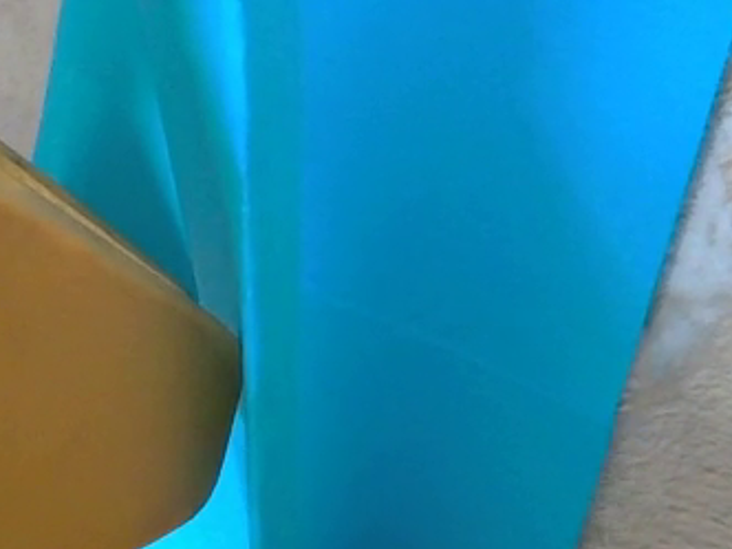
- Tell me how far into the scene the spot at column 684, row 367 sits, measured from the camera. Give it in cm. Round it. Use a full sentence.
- The spot at column 684, row 367 appears at a camera distance of 8 centimetres.
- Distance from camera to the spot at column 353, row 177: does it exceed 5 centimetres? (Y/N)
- Y.
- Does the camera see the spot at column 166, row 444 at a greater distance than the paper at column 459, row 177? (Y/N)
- N.
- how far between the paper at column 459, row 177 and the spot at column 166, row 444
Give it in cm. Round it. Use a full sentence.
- The paper at column 459, row 177 and the spot at column 166, row 444 are 4 centimetres apart.
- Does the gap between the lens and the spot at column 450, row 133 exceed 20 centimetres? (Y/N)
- N.
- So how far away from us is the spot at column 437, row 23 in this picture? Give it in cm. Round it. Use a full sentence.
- The spot at column 437, row 23 sits 9 centimetres from the camera.
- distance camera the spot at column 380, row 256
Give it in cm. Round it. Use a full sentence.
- Measured from the camera, the spot at column 380, row 256 is 9 centimetres away.
